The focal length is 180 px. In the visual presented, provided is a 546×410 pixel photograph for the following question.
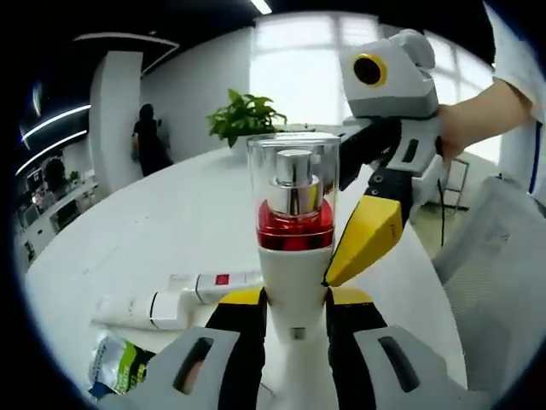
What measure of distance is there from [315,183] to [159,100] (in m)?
3.394

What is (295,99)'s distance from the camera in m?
1.853

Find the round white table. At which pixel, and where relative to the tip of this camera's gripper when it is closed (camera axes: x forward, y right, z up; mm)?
[171,222], offset (210, -260, 24)

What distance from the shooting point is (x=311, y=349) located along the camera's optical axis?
128 millimetres

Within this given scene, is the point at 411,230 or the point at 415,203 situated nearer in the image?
the point at 415,203

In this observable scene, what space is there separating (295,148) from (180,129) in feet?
9.632

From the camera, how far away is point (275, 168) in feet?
0.219

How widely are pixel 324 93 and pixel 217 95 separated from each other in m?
1.391

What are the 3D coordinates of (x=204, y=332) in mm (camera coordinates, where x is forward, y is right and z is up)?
(56, -36, -51)

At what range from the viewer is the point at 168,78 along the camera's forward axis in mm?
1781

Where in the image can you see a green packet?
[119,363]

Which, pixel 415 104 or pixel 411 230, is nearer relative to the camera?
pixel 415 104

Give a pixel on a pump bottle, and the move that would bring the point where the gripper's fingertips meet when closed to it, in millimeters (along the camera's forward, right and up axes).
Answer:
(294, 231), offset (-50, 4, 42)

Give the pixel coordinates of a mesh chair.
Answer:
[499,265]

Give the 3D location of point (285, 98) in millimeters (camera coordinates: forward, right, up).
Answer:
(1861, -59, 1328)

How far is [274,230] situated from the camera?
0.075 m

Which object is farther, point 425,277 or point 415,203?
point 425,277

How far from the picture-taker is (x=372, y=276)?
20.5 centimetres

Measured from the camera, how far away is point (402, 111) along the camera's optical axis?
0.326 feet

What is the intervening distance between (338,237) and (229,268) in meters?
0.176

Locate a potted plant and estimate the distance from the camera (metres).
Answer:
[247, 115], 0.772 metres

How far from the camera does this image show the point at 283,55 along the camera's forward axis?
1.580 m
